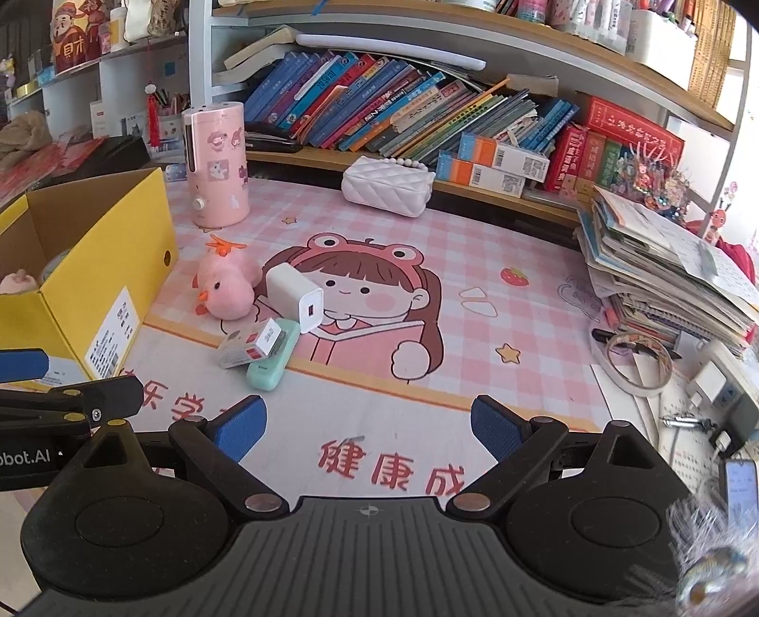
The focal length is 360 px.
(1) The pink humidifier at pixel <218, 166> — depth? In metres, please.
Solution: 0.389 metres.
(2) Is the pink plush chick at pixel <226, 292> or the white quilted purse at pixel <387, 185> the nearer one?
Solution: The pink plush chick.
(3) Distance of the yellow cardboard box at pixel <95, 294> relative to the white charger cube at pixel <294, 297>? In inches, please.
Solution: 6.7 inches.
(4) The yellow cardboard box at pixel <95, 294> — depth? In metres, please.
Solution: 0.217 metres.
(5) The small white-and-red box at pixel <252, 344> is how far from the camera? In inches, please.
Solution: 9.6 inches.
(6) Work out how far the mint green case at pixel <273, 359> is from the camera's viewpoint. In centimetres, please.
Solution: 26.2 centimetres.
